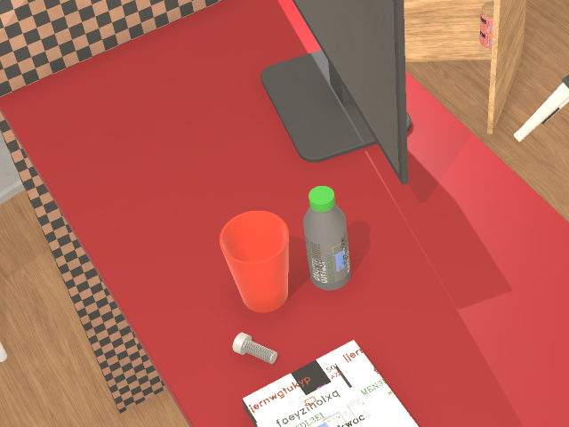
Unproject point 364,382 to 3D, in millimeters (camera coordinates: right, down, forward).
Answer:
(92, 194, 1215)

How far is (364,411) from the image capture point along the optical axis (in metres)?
1.191

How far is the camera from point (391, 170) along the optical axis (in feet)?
4.798

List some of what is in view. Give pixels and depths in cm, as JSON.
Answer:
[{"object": "cup", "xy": [258, 245], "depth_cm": 132.1}, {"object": "bolt", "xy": [252, 348], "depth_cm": 126.8}]

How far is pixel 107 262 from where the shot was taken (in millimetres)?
1405

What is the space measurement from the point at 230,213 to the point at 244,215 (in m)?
0.158

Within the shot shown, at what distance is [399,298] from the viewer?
1.317m

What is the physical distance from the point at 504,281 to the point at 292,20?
610 millimetres

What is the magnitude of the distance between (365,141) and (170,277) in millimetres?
341

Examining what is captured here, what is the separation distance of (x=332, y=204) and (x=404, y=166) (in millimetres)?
124

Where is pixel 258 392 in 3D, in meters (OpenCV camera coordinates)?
(-0.030, 0.207, 1.222)

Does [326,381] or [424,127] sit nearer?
[326,381]

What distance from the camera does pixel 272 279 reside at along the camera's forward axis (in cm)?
126.8

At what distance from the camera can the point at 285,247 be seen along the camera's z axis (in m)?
1.248

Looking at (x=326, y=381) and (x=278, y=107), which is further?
(x=278, y=107)

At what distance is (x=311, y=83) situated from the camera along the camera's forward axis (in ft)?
5.197

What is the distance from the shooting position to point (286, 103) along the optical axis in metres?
1.560

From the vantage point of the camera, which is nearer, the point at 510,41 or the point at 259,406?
the point at 259,406
